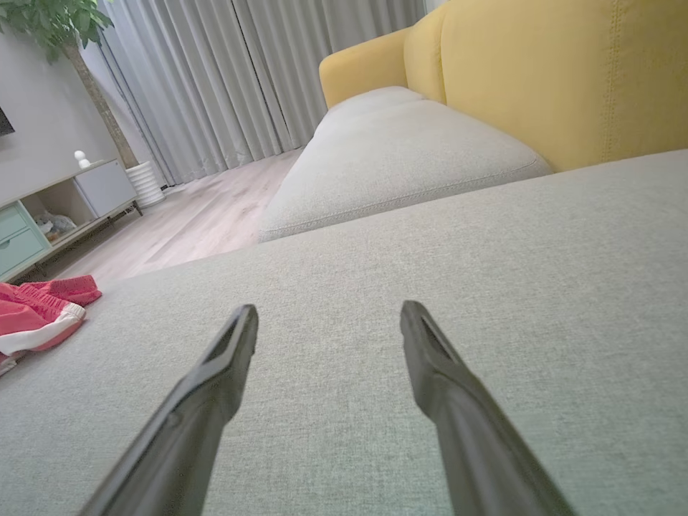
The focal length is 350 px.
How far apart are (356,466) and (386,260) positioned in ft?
0.63

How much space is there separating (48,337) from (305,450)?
0.36 m

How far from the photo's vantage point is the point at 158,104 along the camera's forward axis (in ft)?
11.95

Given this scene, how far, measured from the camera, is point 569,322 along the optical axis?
218 mm

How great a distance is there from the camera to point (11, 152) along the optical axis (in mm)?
2283

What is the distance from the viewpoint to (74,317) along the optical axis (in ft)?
1.30

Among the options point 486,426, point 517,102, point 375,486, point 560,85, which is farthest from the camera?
point 517,102

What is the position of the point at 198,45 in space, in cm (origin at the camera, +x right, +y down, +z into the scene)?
(-138.0, -201.7, 341.2)

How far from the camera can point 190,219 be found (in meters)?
2.40

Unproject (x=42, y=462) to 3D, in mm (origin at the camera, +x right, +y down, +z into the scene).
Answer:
(-221, 149, 229)

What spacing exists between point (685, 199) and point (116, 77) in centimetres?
448.2

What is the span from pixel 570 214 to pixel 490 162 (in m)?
0.34

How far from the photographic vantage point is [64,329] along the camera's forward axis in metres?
0.38

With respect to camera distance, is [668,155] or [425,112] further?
[425,112]

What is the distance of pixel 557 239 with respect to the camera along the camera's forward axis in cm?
29.7

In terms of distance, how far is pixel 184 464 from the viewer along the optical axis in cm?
6.0

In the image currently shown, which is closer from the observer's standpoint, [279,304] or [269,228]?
[279,304]

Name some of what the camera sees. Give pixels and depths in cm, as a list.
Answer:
- leafy plant (51, 21): 254.5 cm
